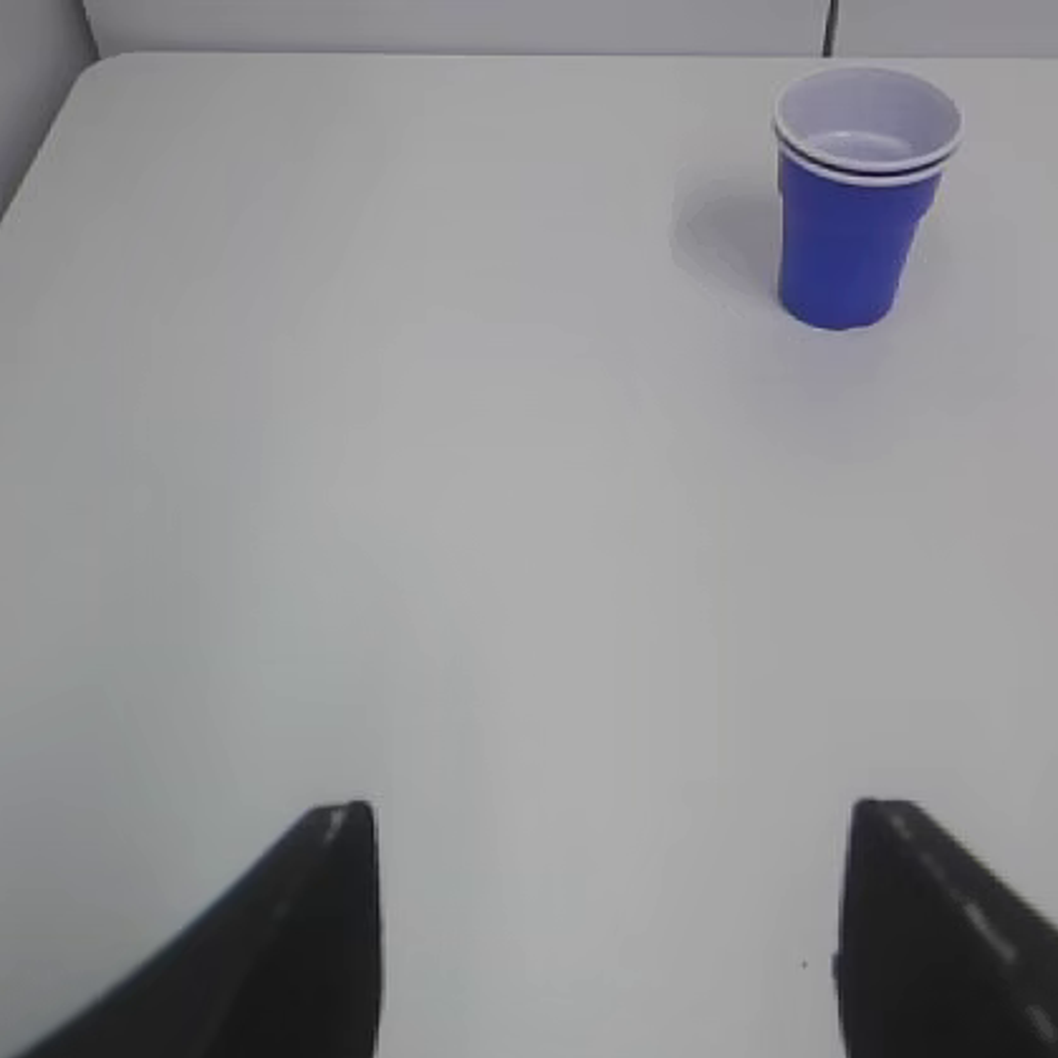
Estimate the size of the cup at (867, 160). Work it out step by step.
Actual size ≈ 10.4 cm
Opposite edges: (867, 66), (867, 324)
Apparent size = 324 − 66 = 258 px
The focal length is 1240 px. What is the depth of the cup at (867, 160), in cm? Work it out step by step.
Depth = focal length × actual size / apparent size = 1240 × 10.4 / 258 = 50.0 cm
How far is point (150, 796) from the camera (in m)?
0.40
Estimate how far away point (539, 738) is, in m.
0.41
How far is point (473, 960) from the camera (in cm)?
36.0
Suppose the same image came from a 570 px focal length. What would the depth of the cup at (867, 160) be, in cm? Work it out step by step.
Depth = focal length × actual size / apparent size = 570 × 10.4 / 258 = 23.0 cm
